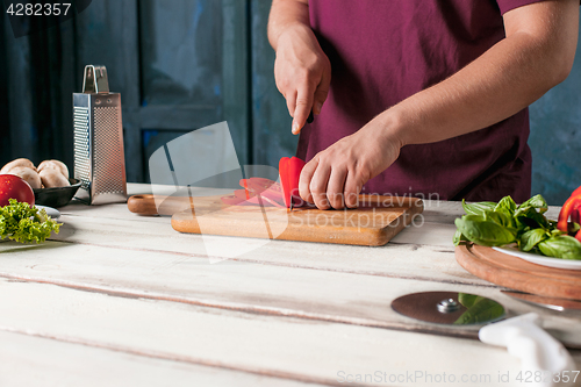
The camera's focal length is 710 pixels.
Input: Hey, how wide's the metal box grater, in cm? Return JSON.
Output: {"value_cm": 8.5}
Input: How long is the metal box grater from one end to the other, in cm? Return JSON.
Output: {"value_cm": 24.5}
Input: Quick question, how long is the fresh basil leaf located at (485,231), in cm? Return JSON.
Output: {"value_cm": 7.3}
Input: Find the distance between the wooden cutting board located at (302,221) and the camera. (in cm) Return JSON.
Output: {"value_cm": 101.1}
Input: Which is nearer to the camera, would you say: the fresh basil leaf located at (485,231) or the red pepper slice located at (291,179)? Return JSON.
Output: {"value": "fresh basil leaf"}
